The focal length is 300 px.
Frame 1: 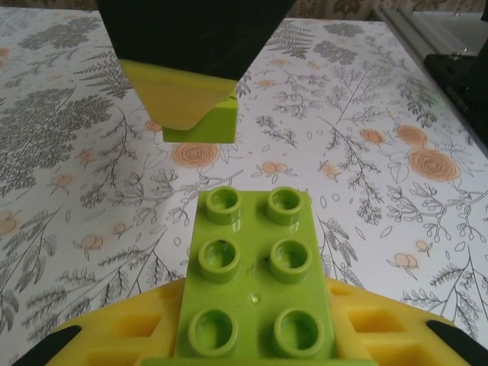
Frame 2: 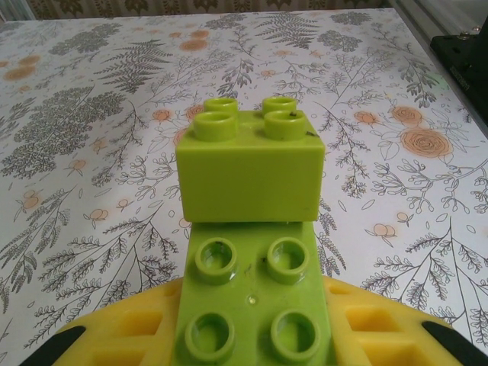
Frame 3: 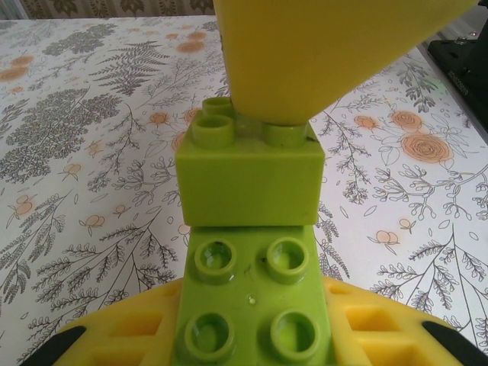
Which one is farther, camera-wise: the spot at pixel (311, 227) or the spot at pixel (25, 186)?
the spot at pixel (25, 186)
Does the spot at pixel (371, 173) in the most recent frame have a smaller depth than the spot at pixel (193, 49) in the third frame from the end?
no
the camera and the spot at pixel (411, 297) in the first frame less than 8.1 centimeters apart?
no
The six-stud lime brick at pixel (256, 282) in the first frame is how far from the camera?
6.5 centimeters
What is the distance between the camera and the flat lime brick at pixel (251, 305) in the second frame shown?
6.1 centimeters
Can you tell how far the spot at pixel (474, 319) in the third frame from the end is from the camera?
16.4 centimeters
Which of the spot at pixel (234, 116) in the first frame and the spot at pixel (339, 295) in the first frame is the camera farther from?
the spot at pixel (234, 116) in the first frame
